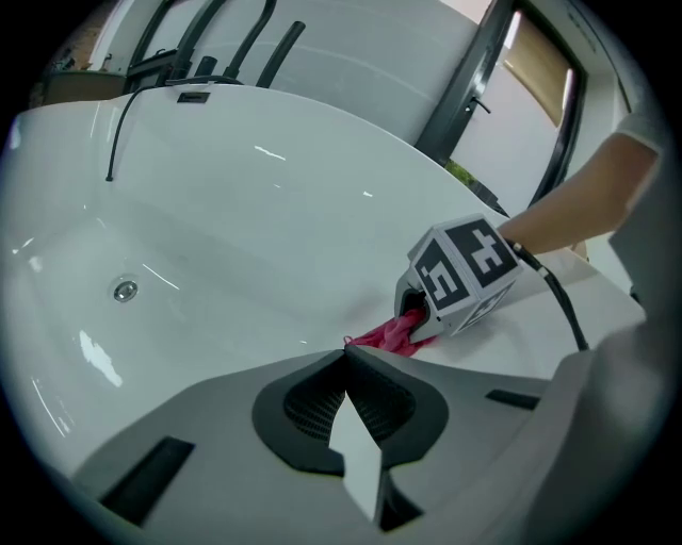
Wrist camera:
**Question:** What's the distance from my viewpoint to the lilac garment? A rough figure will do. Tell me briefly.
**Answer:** I can't answer that: there isn't a lilac garment in the photo.

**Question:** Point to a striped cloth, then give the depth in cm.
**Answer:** I can't tell, because I don't see any striped cloth.

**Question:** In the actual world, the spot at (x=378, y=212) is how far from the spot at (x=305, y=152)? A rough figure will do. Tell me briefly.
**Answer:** Best guess: 15 centimeters.

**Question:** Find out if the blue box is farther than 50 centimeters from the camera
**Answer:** I can't find the blue box in this picture.

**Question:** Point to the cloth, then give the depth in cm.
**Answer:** (x=386, y=333), 23 centimeters

